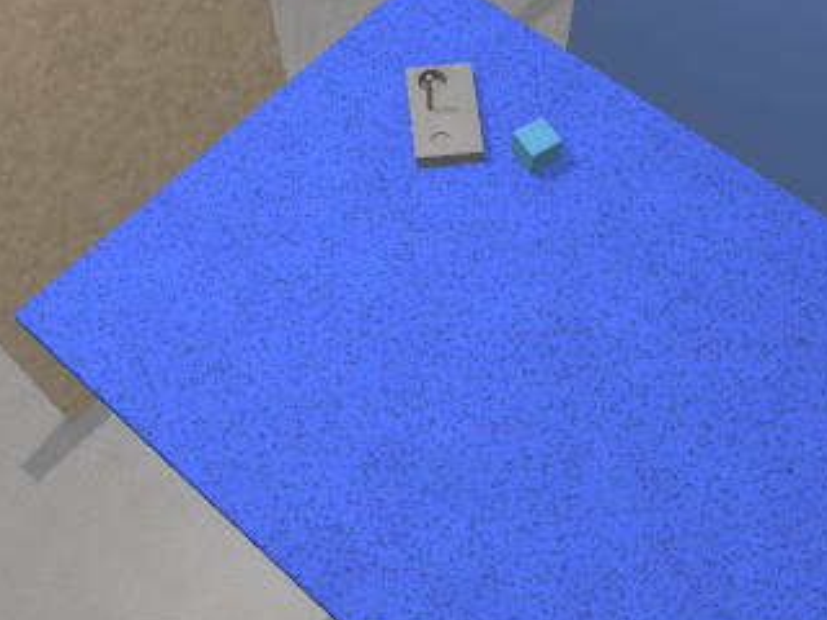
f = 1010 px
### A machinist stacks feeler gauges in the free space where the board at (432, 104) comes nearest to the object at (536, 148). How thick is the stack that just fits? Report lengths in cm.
3.0 centimetres

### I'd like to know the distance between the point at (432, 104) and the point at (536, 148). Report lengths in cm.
12.8 centimetres

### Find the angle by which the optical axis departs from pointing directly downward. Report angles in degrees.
27 degrees

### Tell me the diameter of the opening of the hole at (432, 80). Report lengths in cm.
3.1 centimetres

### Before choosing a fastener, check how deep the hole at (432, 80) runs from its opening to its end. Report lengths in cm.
1.6 centimetres

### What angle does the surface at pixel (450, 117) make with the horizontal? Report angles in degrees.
0 degrees

